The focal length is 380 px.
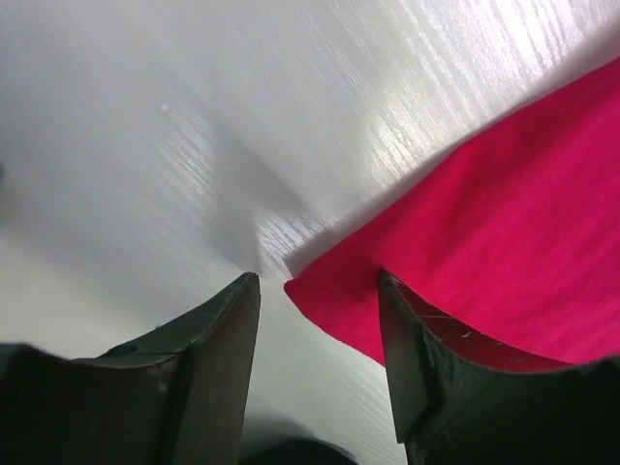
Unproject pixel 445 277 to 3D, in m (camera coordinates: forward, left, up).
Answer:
(0.161, -0.055, -0.019)

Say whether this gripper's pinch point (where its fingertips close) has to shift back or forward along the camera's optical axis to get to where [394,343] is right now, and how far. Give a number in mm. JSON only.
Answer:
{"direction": "back", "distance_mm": 38}

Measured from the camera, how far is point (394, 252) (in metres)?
0.151

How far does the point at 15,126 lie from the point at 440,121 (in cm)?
13.6

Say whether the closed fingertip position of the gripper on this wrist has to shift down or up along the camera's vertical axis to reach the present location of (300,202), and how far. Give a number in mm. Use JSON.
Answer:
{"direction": "up", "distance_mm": 30}

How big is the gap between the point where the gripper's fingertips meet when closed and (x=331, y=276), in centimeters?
0.9

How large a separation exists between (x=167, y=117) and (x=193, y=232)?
43 millimetres

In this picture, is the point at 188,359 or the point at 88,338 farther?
the point at 88,338

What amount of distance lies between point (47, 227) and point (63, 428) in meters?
0.121

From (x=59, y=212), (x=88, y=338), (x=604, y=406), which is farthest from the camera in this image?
(x=88, y=338)

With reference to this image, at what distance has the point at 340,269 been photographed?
154 millimetres

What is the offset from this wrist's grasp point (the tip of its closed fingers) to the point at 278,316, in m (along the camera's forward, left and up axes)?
(0.019, 0.017, -0.018)

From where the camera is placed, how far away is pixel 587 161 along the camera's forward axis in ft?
0.443

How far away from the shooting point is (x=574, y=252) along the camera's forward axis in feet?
0.520

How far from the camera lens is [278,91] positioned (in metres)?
0.117

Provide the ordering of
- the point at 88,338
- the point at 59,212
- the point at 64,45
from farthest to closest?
1. the point at 88,338
2. the point at 59,212
3. the point at 64,45

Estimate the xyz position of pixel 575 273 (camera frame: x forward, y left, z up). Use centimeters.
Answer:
(16.5, -11.5, -1.8)

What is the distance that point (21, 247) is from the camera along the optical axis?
0.141 meters

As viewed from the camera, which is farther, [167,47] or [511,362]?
[167,47]

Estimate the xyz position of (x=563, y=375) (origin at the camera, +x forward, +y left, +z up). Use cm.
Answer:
(3.9, -2.6, -1.5)

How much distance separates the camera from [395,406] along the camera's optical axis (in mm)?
111

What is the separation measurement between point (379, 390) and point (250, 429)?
0.078 m

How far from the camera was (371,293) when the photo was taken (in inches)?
6.37

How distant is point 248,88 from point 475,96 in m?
0.072

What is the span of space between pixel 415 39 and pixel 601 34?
0.057 m

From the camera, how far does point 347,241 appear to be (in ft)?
0.484

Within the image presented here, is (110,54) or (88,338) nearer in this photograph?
(110,54)
